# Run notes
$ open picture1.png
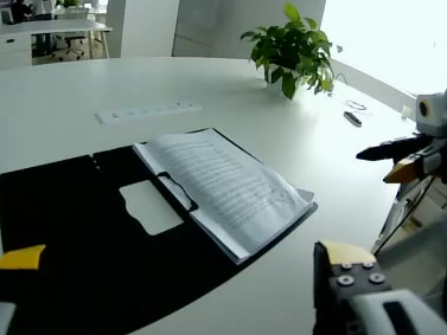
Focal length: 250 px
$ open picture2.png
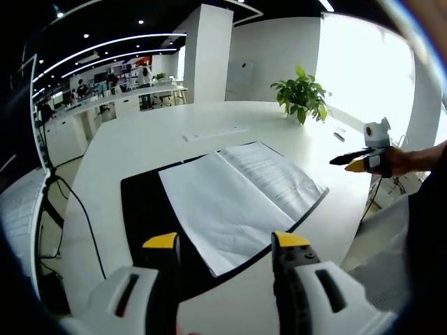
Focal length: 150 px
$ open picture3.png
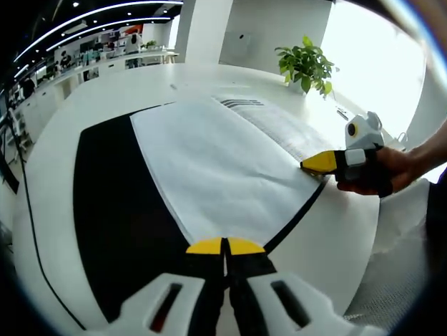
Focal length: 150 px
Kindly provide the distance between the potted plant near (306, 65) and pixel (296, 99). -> 26.7 cm.
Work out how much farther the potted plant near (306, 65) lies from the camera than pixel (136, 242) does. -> 47.3 cm.
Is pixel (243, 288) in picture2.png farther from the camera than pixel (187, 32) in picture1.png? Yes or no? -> No.
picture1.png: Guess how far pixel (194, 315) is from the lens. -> 24.4 cm.
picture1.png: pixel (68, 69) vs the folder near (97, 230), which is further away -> Pixel (68, 69).
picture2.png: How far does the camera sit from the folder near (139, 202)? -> 27.4 cm.
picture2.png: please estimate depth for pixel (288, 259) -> 6.5 cm.
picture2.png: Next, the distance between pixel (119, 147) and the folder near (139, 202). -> 32.5 cm.
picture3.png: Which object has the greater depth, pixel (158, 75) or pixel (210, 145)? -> Pixel (158, 75).
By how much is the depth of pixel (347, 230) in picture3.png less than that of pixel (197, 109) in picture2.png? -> 74.3 cm.
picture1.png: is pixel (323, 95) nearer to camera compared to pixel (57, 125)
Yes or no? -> No.
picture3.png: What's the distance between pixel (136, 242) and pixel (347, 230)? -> 25.1 cm.
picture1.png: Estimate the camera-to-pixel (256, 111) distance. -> 77.6 cm.
